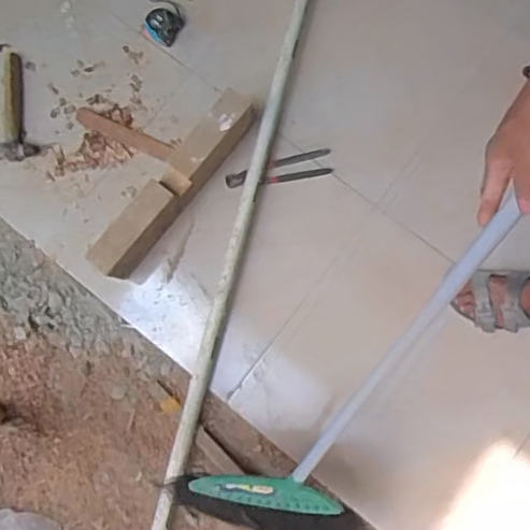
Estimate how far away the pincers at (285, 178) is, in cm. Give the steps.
Edges: (225, 176), (327, 155)
Actual size ≈ 21.5 cm
Apparent size = √((327 - 225)² + (176 - 155)²) = 104 px
Focal length ≈ 630 px
Depth = focal length × actual size / apparent size = 630 × 21.5 / 104 = 130.2 cm
